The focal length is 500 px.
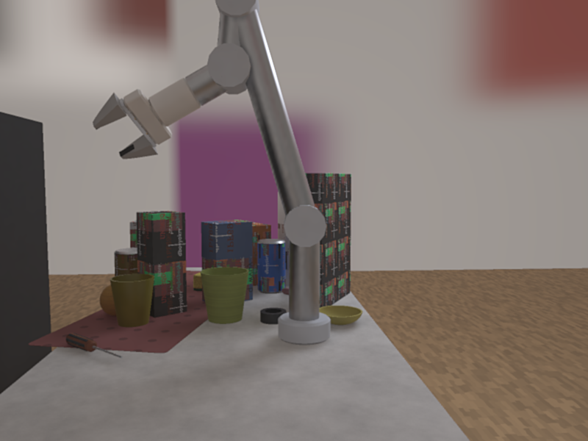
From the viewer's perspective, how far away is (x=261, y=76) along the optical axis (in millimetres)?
790

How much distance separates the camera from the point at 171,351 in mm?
781

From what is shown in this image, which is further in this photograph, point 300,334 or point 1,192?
point 1,192

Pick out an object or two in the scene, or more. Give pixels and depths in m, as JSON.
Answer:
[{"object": "bowl", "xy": [342, 312], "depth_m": 0.971}, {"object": "can", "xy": [271, 265], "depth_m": 1.166}, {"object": "cup", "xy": [224, 293], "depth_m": 0.917}]

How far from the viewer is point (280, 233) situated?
126.3cm

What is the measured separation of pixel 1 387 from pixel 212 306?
2.264 feet

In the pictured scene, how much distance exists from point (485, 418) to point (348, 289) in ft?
4.61

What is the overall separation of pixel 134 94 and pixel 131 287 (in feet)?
1.10

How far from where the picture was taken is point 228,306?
3.032 ft

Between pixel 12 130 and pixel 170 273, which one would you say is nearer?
pixel 170 273

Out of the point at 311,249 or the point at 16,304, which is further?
the point at 16,304

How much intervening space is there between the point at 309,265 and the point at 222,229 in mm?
298

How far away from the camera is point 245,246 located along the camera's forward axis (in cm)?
109.1

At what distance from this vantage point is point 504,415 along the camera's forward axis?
2200 mm

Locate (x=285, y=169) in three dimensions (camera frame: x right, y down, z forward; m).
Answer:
(-0.013, -0.081, 0.803)

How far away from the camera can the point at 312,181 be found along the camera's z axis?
1000 mm

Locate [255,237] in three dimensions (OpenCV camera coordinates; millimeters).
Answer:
(-96, 41, 1250)

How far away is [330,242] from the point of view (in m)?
1.05
